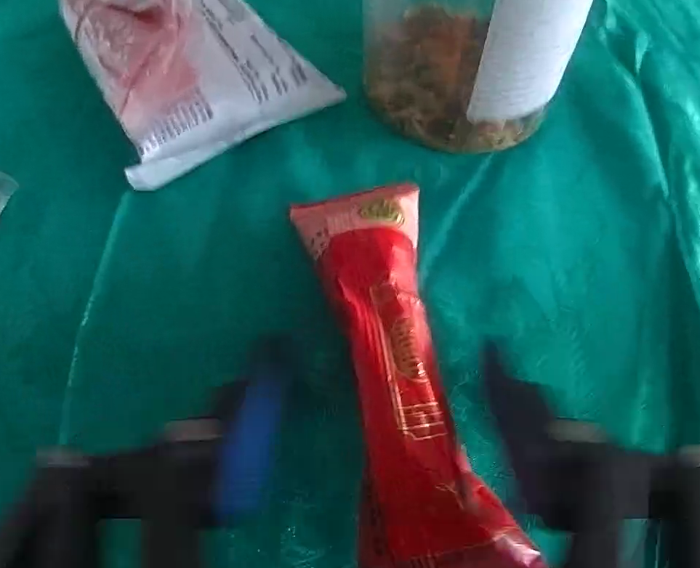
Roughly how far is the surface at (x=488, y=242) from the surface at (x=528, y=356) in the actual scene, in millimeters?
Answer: 41 millimeters
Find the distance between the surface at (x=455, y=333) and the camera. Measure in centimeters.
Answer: 13.4 centimeters
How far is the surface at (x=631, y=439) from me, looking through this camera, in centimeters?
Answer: 11.7 centimeters
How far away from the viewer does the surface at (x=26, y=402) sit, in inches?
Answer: 5.0 inches
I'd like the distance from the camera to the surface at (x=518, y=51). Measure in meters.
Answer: 0.115 meters
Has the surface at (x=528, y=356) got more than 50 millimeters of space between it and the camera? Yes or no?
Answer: yes
